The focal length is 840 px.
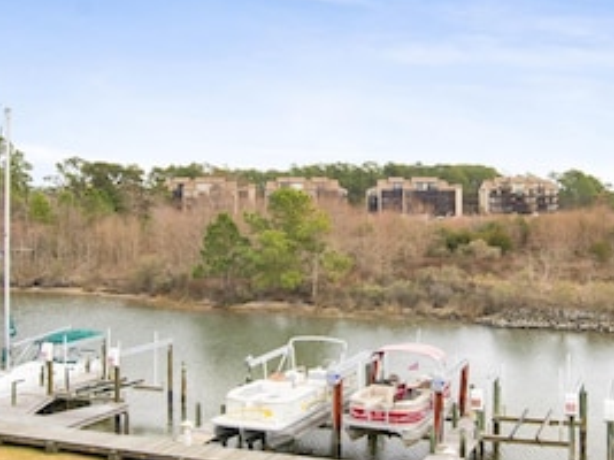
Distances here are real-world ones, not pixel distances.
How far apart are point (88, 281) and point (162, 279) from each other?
5.03 m

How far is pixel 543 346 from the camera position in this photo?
25.9m

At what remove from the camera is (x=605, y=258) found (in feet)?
131

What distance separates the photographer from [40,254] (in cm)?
4584

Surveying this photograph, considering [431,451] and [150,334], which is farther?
[150,334]

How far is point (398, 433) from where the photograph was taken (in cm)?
1486

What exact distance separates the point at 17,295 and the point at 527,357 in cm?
2595

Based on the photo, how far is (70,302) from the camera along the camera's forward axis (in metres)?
38.1

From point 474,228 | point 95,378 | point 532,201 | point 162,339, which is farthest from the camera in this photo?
point 532,201

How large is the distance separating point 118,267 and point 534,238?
2111cm

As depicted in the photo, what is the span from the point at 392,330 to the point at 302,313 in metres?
4.94

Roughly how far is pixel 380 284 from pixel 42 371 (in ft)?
67.6

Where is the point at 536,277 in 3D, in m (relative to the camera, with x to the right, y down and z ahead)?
(10.51, 2.16, 37.74)

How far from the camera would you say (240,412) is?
15.2 metres

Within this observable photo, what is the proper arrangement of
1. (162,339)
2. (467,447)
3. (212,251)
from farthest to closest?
(212,251) → (162,339) → (467,447)

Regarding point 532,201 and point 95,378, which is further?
point 532,201

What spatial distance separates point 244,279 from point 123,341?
10409 millimetres

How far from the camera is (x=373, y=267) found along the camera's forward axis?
38.5 m

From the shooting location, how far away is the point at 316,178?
239 ft

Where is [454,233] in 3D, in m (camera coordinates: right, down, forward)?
(7.59, 0.19, 42.76)

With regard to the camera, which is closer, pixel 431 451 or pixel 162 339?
pixel 431 451

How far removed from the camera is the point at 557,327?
29.6 meters

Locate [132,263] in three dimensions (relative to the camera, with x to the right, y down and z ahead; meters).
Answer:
(-8.53, 1.64, 42.49)
